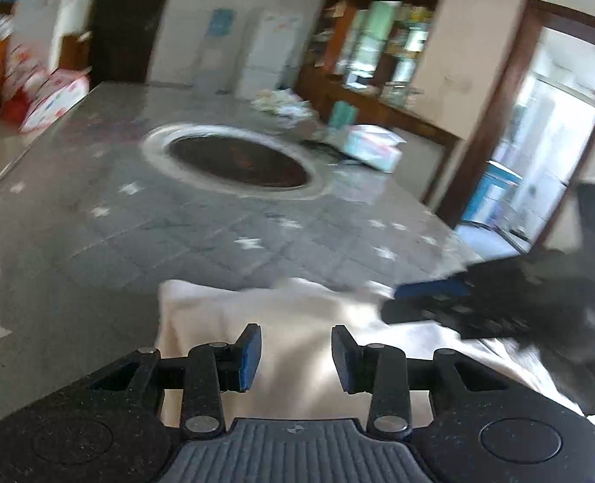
The point at <458, 70> or the doorway at <554, 132>: which one is nearer the camera?
The point at <458, 70>
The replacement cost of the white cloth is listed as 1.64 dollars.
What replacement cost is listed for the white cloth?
The listed replacement cost of the white cloth is 1.64 dollars.
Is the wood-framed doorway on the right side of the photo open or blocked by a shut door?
The doorway is open, and the room beyond it is visible.
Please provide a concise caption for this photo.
Black grippers are positioned at a piece of white cloth in a domestic room.
Which of these two is further from the camera: the point at <504, 24>, the point at <414, 191>?
The point at <414, 191>
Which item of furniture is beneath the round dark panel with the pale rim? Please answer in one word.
Table
